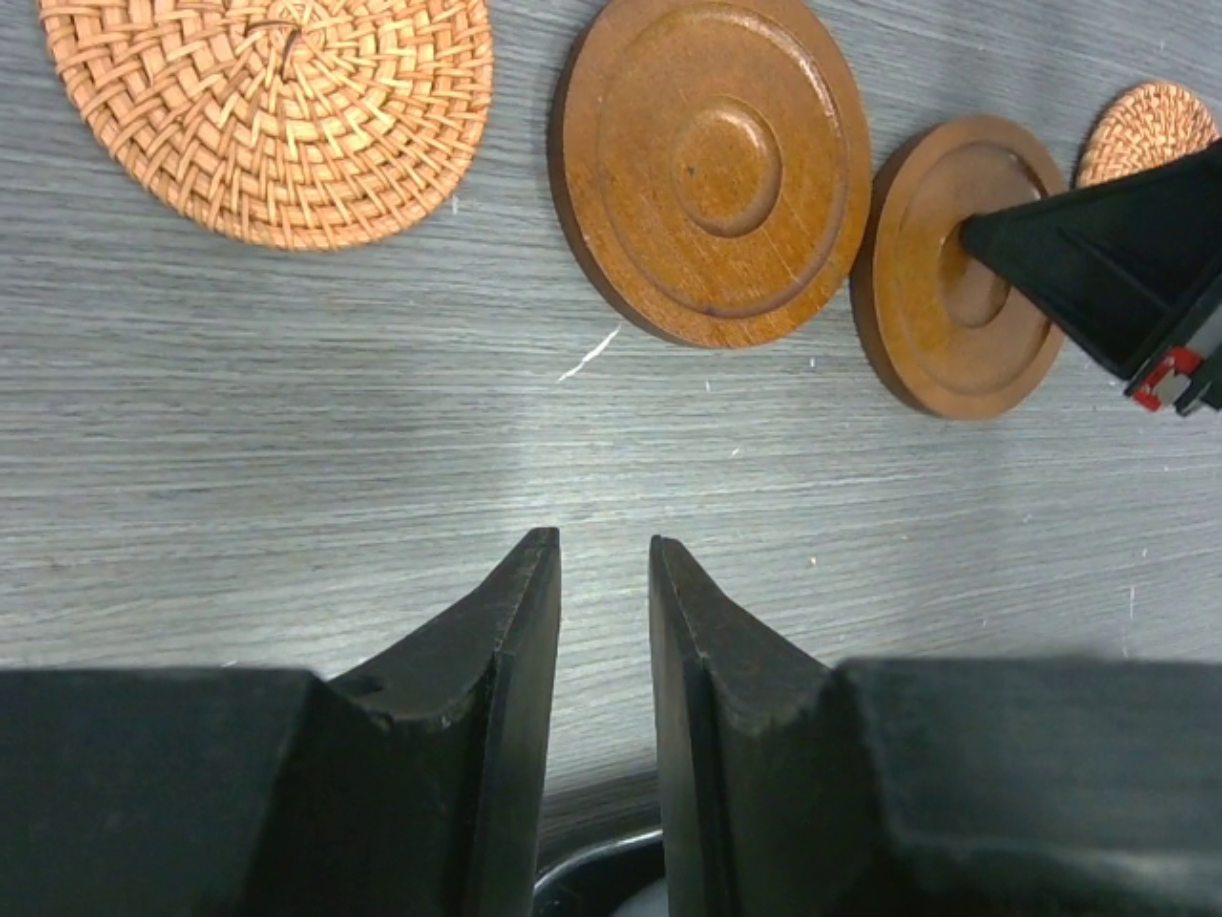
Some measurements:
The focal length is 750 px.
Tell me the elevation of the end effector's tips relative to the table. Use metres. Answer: 0.07 metres.
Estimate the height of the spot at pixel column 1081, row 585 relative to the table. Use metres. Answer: 0.00 metres.
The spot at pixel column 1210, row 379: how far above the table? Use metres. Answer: 0.09 metres.
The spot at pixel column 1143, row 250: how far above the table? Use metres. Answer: 0.07 metres.
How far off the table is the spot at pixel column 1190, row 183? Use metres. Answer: 0.08 metres.
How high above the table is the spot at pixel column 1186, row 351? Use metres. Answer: 0.09 metres.
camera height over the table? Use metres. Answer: 0.20 metres.
